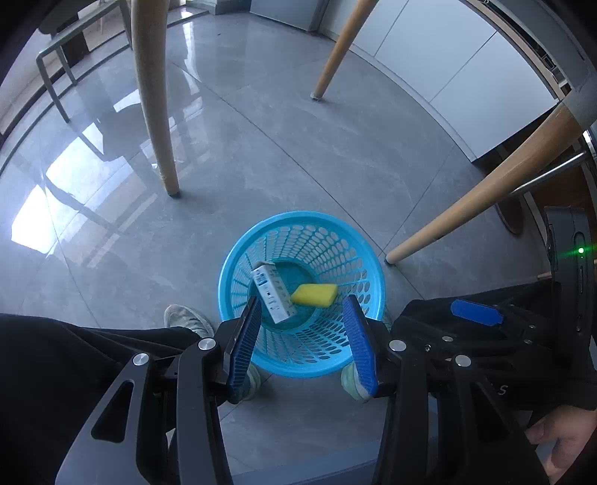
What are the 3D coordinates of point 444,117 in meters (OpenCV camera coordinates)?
(0.748, -0.675, 0.882)

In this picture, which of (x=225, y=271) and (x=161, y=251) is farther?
(x=161, y=251)

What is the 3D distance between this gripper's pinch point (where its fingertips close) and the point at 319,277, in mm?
459

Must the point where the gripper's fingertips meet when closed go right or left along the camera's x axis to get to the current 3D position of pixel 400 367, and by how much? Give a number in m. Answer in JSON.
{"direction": "right", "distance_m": 0.033}

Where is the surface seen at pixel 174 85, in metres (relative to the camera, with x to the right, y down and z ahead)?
(-0.522, -0.663, 0.660)

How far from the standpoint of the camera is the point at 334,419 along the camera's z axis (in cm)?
53.4

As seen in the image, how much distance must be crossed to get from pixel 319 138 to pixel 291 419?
2.917 ft

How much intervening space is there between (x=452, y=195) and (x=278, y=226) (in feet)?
2.815

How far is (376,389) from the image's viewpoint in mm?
62

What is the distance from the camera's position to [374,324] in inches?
3.65

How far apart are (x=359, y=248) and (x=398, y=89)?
1087 mm

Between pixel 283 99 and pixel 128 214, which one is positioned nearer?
pixel 128 214

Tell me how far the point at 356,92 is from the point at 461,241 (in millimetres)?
793

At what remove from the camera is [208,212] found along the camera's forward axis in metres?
0.592

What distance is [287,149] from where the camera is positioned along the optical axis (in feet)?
2.265

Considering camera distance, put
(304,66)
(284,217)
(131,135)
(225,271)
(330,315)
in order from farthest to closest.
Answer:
(304,66) → (131,135) → (330,315) → (284,217) → (225,271)

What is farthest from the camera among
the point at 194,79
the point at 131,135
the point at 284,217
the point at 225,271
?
the point at 194,79

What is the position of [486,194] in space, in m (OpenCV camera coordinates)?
(0.301, -0.084, 0.276)

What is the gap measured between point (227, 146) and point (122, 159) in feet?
1.253

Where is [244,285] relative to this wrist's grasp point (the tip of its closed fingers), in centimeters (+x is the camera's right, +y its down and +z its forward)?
(-11.7, 4.4, 32.5)

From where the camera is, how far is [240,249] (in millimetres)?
343

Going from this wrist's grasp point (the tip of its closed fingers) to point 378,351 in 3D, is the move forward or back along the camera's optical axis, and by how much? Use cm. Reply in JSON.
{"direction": "back", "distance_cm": 5.5}

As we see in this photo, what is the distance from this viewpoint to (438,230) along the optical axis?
41.9cm

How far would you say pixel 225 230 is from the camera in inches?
23.30

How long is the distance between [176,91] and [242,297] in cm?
84.2

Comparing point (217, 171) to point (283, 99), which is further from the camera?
point (283, 99)

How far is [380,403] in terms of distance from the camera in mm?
572
